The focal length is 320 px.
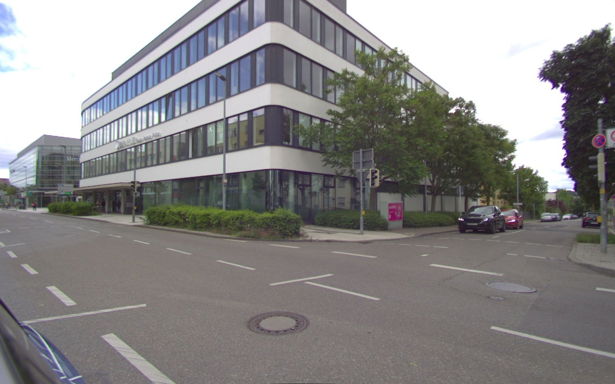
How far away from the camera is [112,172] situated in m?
37.9

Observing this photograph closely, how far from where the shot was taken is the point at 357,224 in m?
18.6

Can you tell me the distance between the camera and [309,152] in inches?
823

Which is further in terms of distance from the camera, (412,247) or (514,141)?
(514,141)

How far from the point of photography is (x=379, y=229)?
18.0 m

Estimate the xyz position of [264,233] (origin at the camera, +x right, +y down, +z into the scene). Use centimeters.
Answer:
(-167, 183, 1408)

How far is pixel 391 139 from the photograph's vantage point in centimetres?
1836

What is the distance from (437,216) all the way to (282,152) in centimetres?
1371

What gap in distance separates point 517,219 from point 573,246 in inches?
524

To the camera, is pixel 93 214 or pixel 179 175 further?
pixel 93 214

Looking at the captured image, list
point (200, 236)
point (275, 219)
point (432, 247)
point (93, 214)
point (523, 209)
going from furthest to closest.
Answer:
point (523, 209), point (93, 214), point (200, 236), point (275, 219), point (432, 247)

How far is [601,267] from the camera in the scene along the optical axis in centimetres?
733

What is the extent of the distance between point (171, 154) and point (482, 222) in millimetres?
23963

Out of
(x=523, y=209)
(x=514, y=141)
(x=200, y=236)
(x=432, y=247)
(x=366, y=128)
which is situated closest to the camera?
(x=432, y=247)

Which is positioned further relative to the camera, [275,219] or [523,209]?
[523,209]

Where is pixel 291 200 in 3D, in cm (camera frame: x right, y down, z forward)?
(-91, 69, 2456)

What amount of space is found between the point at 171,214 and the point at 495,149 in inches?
1248

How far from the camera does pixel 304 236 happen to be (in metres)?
14.3

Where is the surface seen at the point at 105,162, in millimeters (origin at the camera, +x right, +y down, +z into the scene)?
(-24108, -3417, 39066)

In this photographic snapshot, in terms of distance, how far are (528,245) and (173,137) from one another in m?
25.8

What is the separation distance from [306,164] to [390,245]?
398 inches

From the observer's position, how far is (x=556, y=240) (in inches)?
562

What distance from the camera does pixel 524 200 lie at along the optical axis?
185 ft
